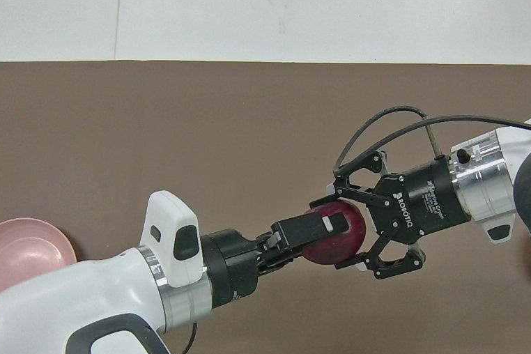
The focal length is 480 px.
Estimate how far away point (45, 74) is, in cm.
92.7
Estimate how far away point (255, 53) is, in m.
0.937
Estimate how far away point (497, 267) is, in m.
0.884
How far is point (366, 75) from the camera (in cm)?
93.0
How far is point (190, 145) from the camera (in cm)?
90.1
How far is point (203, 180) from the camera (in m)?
0.894
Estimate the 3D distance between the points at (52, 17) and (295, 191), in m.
0.599
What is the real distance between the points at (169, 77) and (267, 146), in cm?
23.6
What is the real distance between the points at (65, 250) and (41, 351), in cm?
54.1
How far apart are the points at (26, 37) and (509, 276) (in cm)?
103.7
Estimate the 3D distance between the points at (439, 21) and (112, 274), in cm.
83.0
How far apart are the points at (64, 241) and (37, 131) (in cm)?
22.7
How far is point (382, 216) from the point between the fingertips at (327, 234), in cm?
8.0
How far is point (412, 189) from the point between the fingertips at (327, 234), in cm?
13.2
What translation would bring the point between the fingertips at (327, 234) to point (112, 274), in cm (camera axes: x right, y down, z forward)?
-19.3, 4.0, -17.0
